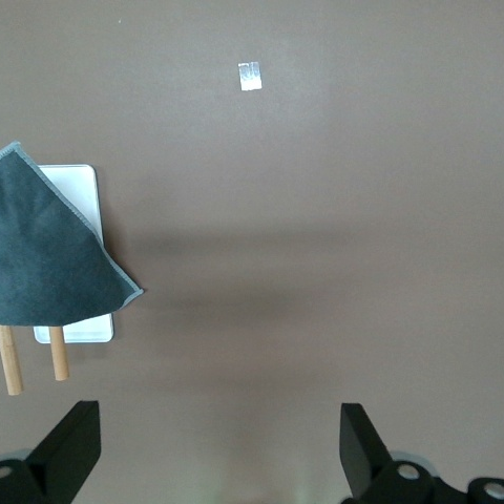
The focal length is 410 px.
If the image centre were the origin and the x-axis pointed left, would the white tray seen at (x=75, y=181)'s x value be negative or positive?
positive
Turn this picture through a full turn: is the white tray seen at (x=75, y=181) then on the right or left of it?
left
